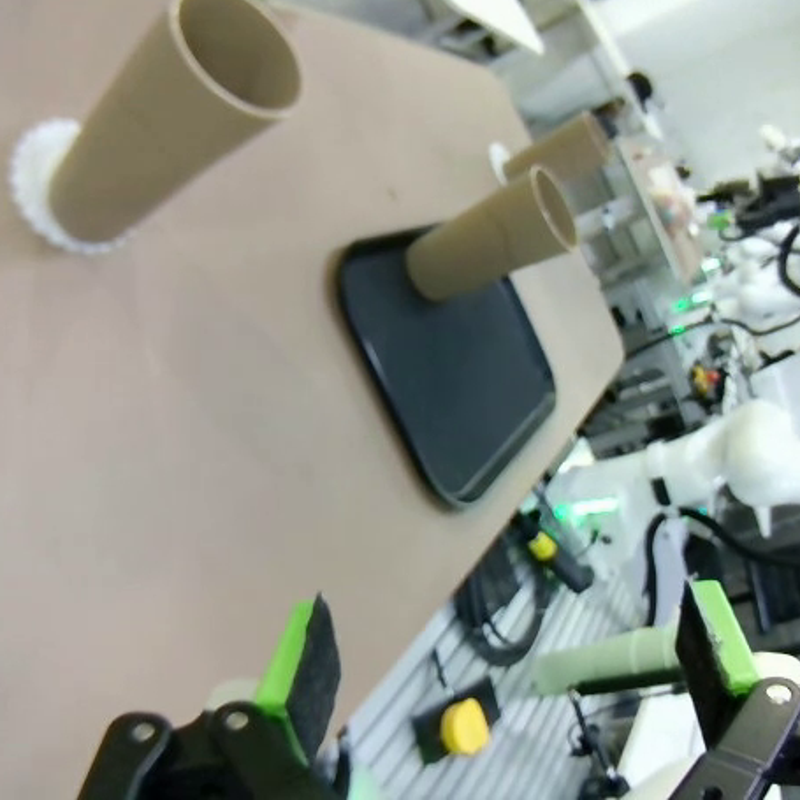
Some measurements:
Prompt: Give your best guess for how wide the cup @ <521, 224> is.
Response: 7.1 centimeters.

Prompt: Longest side of the cup @ <521, 224> — how long?
Response: 17.0 centimeters.

Prompt: How far from the camera would you say the black tray @ <459, 370> is?
Response: 65.8 centimeters.

